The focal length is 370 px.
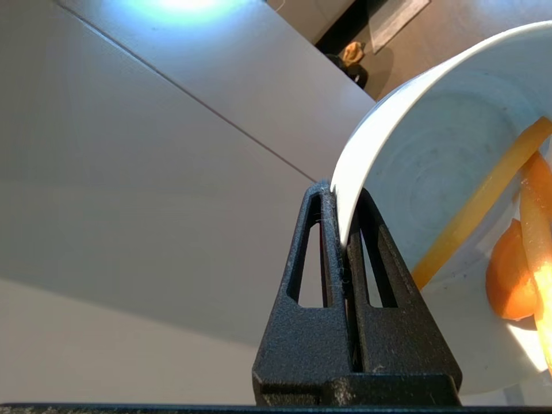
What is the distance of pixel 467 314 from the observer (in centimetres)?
17.2

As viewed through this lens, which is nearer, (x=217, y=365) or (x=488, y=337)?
(x=488, y=337)

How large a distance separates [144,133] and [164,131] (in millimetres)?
20

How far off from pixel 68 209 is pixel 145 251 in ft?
0.179

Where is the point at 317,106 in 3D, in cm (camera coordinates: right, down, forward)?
(6.2, -15.4, 57.2)

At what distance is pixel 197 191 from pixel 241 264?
0.242 ft

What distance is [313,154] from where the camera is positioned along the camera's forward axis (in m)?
0.493

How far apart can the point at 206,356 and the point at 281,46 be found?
0.500 m

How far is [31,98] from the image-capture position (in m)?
0.277

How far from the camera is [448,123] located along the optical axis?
0.157 meters

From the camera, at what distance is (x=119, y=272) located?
0.251 m

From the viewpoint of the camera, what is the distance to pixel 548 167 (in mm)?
156

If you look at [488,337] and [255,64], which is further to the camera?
[255,64]

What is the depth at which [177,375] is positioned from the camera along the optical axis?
24.0cm

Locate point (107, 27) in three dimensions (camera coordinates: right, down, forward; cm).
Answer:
(-15.8, -16.9, 36.6)

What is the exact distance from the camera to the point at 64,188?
0.840 ft

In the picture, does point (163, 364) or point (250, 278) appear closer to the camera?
point (163, 364)
